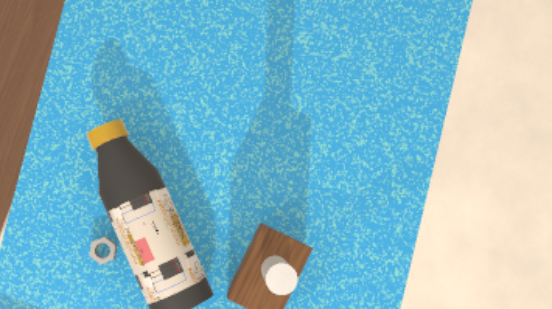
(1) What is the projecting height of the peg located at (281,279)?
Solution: 7 centimeters
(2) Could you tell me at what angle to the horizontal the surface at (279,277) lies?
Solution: 1 deg
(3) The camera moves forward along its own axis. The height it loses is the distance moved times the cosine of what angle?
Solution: 5 deg
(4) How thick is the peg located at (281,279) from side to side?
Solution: 2 centimeters
